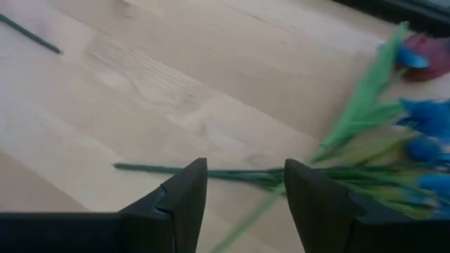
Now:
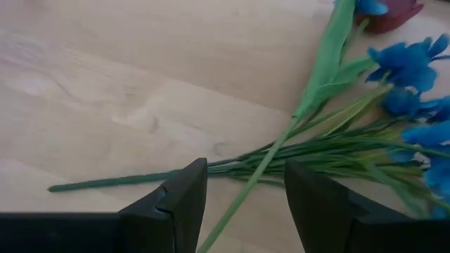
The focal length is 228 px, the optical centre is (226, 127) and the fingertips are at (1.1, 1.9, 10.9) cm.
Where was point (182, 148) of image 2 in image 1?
[222, 153]
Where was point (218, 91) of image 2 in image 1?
[259, 109]
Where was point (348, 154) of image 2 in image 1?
[363, 186]
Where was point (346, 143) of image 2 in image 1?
[365, 176]
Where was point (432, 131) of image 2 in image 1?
[447, 181]
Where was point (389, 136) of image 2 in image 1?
[407, 178]
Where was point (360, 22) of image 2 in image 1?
[399, 68]
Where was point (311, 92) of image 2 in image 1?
[342, 126]
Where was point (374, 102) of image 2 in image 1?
[398, 145]
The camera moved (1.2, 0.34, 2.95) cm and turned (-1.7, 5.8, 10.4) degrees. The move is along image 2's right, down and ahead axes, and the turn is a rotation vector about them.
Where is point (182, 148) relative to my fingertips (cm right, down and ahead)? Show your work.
Same point in image 1: (222, 153)
Lens distortion: small
With the camera's turn undone = (222, 153) rotated by (1.7, -5.8, -10.4) degrees = (203, 149)
Shift in x = 203 − 182 = 21 px
Pixels from centre = 203 − 226 = -23 px
Depth = (focal length × move right − pixels from centre × move ahead) ÷ shift = (228 × 1.2 − (-23) × 2.95) ÷ 21 = (273.6 − (-67.85)) ÷ 21 = 341.45 ÷ 21 = 16.3 cm
Right of the camera = (x − centre x) × depth ÷ focal length = (182 − 226) × 16.3 ÷ 228 = -3.1 cm
Down from the camera = (y − centre y) × depth ÷ focal length = (148 − 127) × 16.3 ÷ 228 = 1.5 cm
Offset = (right, down, depth) − fingertips = (-3.1, 1.5, 16.3) − (1.1, 1.9, 10.9) = (-4.2, -0.4, 5.4) cm
Between the fingers? no
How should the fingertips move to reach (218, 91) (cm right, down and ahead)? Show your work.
Same point in image 1: (259, 109)
Lens distortion: small
With the camera's turn undone = (259, 109) rotated by (1.7, -5.8, -10.4) degrees = (232, 99)
Shift in x = 232 − 218 = 14 px
Pixels from centre = 232 − 226 = 6 px
Depth = (focal length × move right − pixels from centre × move ahead) ÷ shift = (228 × 1.2 − 6 × 2.95) ÷ 14 = (273.6 − 17.7) ÷ 14 = 255.9 ÷ 14 = 18.3 cm
Right of the camera = (x − centre x) × depth ÷ focal length = (218 − 226) × 18.3 ÷ 228 = -0.6 cm
Down from the camera = (y − centre y) × depth ÷ focal length = (91 − 127) × 18.3 ÷ 228 = -2.9 cm
Offset = (right, down, depth) − fingertips = (-0.6, -2.9, 18.3) − (1.1, 1.9, 10.9) = (-1.7, -4.8, 7.4) cm
Between the fingers? no
